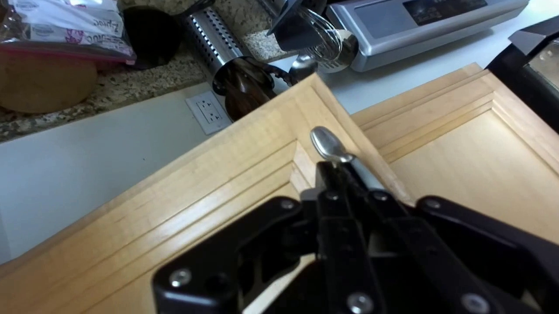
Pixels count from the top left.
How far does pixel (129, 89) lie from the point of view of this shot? 28.3 inches.
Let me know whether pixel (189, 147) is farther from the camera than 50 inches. Nope.
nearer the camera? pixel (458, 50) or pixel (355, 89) Pixel (355, 89).
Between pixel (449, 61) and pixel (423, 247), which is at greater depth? Pixel (449, 61).
